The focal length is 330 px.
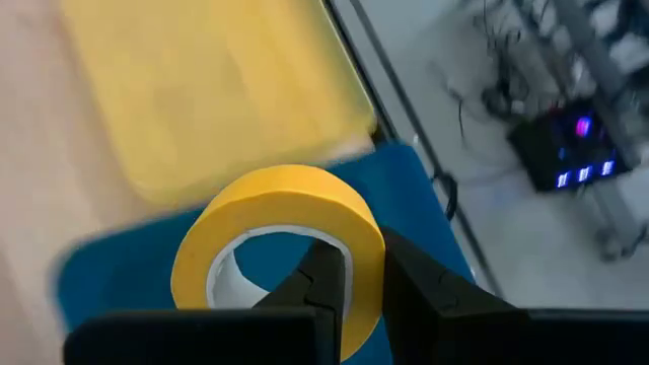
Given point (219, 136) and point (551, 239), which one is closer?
point (219, 136)

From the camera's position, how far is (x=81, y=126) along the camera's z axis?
0.733ft

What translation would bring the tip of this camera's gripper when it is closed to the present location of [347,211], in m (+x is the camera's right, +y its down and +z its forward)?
(-0.005, -0.012, -0.027)

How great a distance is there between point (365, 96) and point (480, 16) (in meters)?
2.727

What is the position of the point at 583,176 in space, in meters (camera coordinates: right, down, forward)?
(1.610, -0.050, 2.029)

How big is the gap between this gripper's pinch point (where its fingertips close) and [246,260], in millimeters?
162

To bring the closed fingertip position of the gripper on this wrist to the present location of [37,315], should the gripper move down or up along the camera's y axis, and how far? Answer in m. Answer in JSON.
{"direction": "down", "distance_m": 0.056}

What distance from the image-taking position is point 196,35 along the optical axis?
0.287m

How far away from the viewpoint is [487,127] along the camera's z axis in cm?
202.7

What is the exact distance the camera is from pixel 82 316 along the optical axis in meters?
0.151

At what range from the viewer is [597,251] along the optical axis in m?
2.226

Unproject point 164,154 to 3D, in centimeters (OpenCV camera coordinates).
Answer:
(-12.1, -2.3, 24.4)

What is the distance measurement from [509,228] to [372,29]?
4.398 feet

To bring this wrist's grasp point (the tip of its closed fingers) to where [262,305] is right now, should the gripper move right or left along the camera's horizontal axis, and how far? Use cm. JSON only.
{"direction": "left", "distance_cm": 2.2}

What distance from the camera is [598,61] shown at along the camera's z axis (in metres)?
1.942

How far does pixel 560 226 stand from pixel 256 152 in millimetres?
2419

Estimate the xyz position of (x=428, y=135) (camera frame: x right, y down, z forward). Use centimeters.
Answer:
(53.9, -26.0, 172.4)

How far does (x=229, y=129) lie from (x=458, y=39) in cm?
234.2

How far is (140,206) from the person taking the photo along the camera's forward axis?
0.226m

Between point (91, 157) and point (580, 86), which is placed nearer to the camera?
point (91, 157)

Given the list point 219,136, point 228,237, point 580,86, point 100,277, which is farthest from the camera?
point 580,86

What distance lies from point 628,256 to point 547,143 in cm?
120.4

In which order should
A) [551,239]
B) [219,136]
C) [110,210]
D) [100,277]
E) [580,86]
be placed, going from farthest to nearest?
[580,86] → [551,239] → [219,136] → [110,210] → [100,277]

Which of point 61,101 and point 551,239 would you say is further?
point 551,239

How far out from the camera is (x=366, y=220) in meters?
0.083

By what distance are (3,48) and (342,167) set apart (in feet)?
0.789

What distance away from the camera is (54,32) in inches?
9.15
